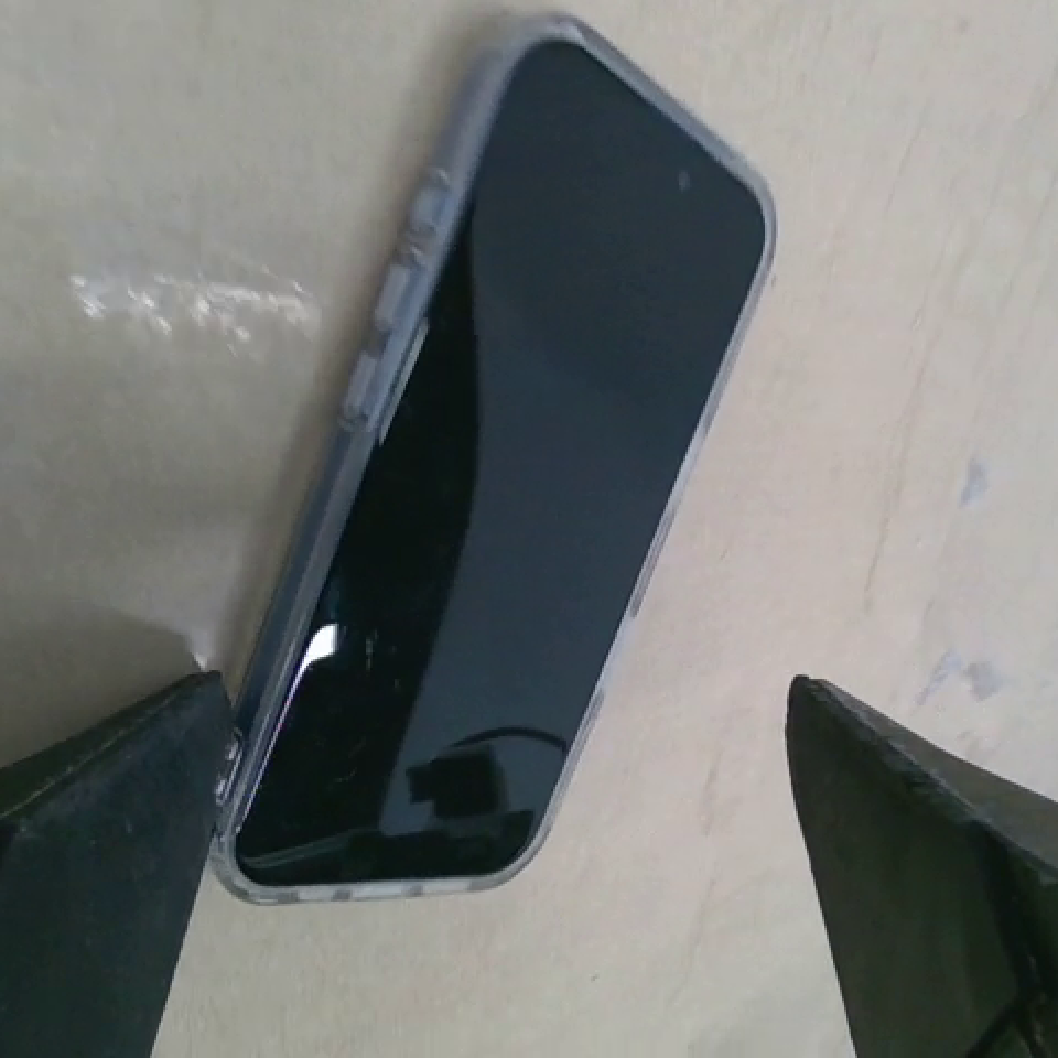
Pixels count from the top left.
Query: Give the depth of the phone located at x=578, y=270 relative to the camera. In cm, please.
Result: The phone located at x=578, y=270 sits about 16.0 centimeters away.
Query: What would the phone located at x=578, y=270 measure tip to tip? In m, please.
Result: That's around 0.154 meters.
